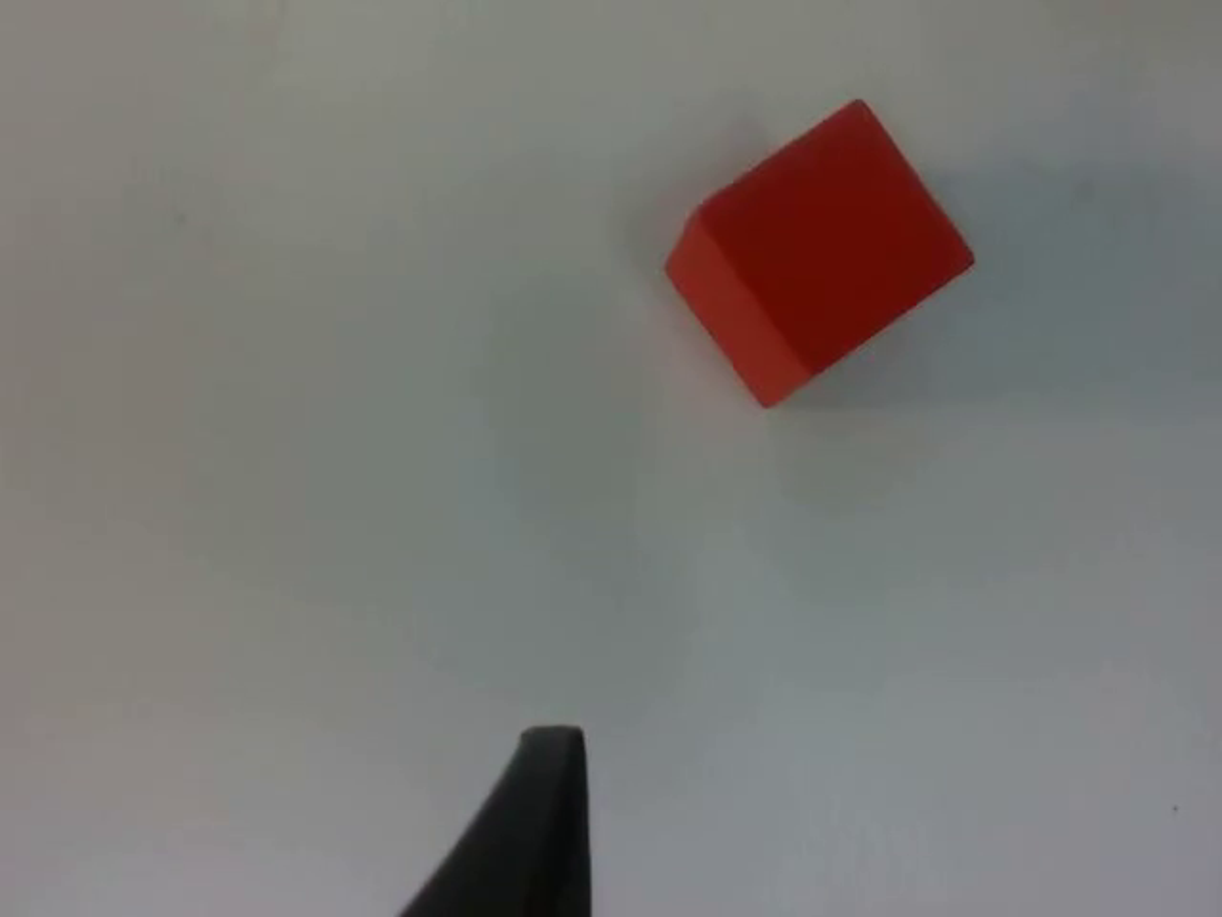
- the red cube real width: 6.4 cm
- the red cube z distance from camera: 27.5 cm
